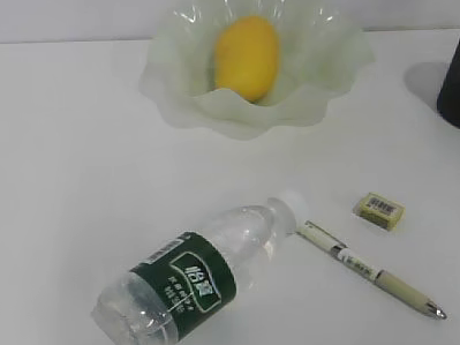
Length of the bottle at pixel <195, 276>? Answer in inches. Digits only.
7

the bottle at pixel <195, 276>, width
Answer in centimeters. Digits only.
6

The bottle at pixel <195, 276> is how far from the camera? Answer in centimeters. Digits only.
37

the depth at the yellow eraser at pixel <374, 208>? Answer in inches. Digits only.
19

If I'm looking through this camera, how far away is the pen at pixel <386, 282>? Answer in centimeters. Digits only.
43

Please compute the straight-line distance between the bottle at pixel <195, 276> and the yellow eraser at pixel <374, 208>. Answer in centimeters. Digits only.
19

